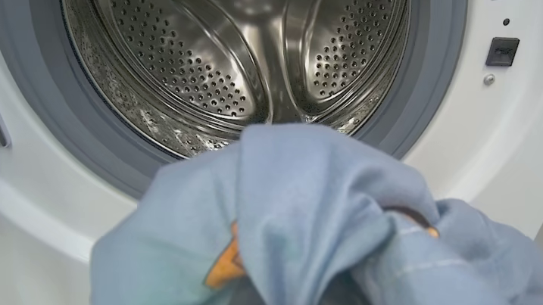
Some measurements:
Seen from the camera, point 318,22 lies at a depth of 22.0 in.
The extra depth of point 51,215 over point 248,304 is 10.1 in.
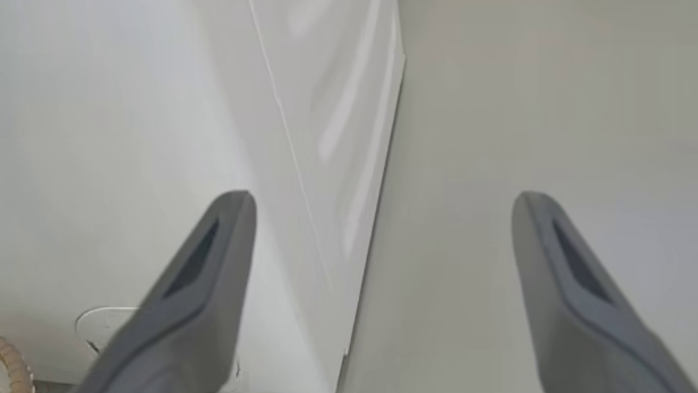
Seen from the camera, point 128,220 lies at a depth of 13.0 in.
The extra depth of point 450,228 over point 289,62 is 9.2 in.
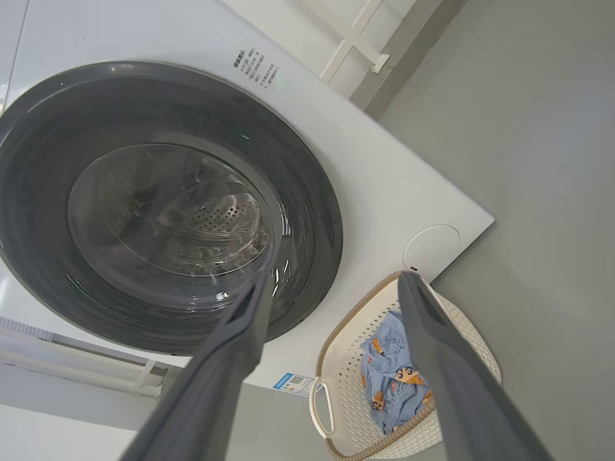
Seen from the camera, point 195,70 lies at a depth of 13.3 in.
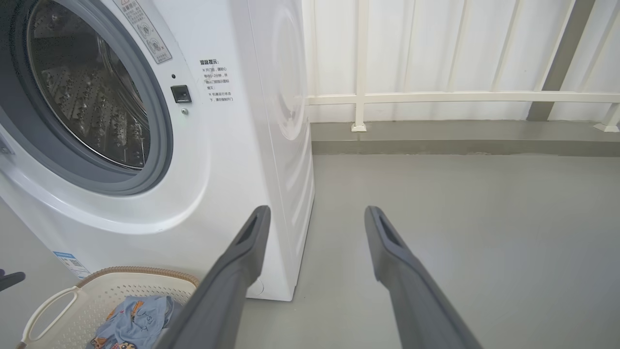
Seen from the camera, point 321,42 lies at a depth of 39.4 in.
